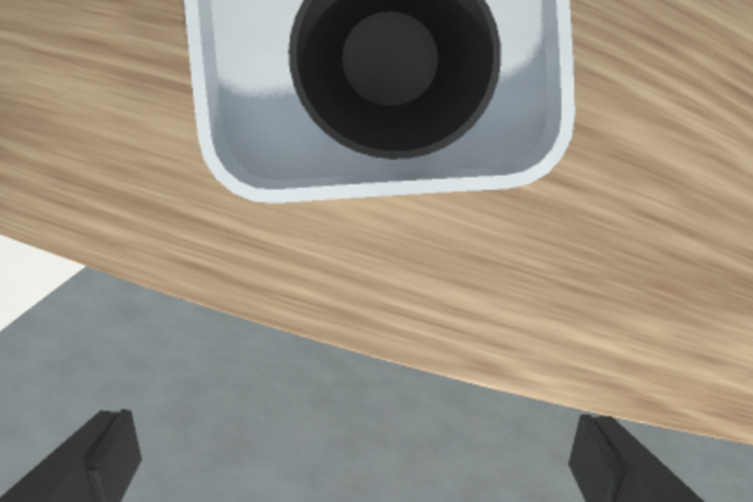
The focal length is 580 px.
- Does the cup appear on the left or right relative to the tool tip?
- Right
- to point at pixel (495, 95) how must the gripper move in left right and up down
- Right: 7.2 centimetres / up: 5.0 centimetres
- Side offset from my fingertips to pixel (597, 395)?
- Right: 15.6 centimetres
